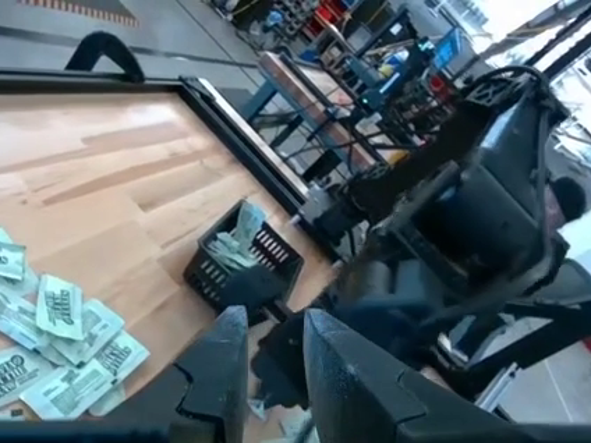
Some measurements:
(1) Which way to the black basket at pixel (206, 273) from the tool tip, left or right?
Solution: Left!
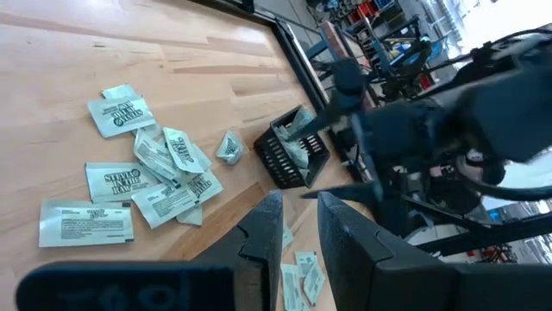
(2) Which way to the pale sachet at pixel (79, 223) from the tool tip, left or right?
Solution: Left!
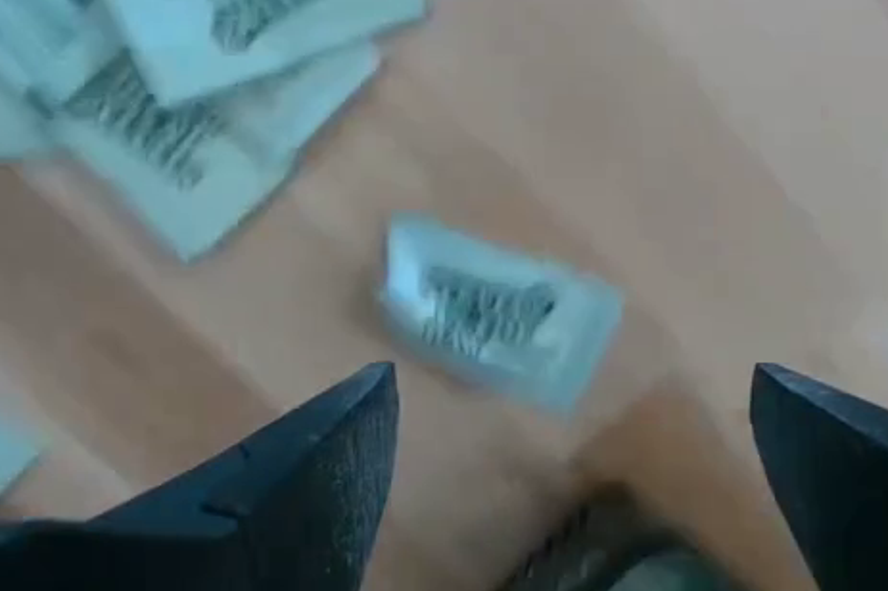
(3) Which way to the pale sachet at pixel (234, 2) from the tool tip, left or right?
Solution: Left!
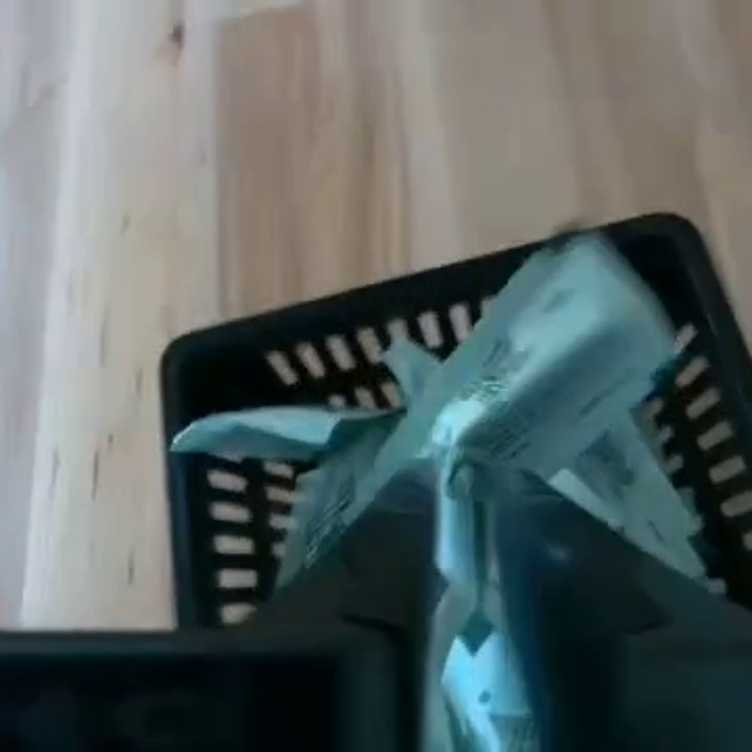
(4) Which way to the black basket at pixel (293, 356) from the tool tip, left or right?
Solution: Left!
